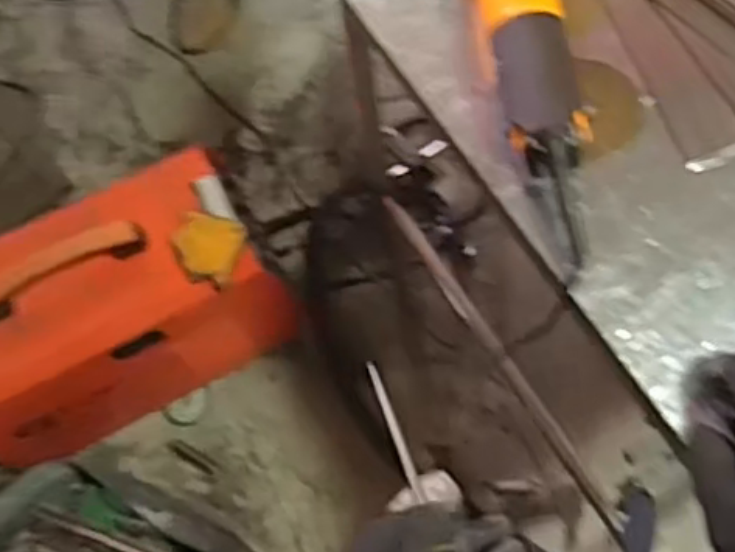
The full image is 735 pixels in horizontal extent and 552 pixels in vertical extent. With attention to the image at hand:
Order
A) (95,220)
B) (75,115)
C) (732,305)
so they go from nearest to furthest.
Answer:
(732,305) < (95,220) < (75,115)

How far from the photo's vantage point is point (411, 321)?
1518mm

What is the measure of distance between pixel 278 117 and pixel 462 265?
44.9 cm

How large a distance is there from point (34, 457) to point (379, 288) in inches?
21.02

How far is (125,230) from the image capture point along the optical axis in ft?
4.065

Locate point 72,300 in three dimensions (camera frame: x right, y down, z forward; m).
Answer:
(-0.365, 0.026, 1.242)

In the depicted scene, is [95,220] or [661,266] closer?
[661,266]

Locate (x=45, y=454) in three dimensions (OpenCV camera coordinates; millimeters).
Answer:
(-430, 236, 1375)

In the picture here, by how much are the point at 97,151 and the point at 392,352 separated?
66.7cm

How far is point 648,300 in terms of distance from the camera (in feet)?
1.945

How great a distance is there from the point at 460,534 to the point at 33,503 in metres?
0.922

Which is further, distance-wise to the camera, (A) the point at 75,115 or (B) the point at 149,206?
(A) the point at 75,115

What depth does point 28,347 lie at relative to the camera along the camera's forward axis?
4.067 feet

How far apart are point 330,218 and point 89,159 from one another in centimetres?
45.9

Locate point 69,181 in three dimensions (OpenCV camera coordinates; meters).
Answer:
(-0.514, -0.170, 1.704)

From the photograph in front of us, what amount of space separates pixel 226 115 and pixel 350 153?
26.1 cm

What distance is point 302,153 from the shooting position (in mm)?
1667

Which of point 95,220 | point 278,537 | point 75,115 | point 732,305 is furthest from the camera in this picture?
point 75,115

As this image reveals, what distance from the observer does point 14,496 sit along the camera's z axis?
4.539ft

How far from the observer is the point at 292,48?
5.600 ft

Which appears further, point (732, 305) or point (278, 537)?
point (278, 537)

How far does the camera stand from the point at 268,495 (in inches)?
58.20

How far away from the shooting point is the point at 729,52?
0.654 meters
